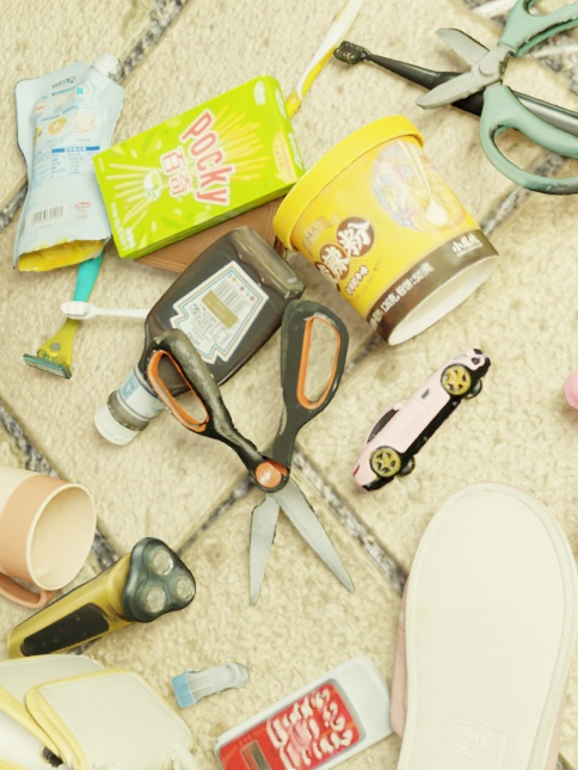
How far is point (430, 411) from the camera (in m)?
0.718
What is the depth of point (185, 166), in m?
0.801
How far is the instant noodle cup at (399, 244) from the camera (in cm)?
73.7
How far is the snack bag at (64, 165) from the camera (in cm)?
91.2
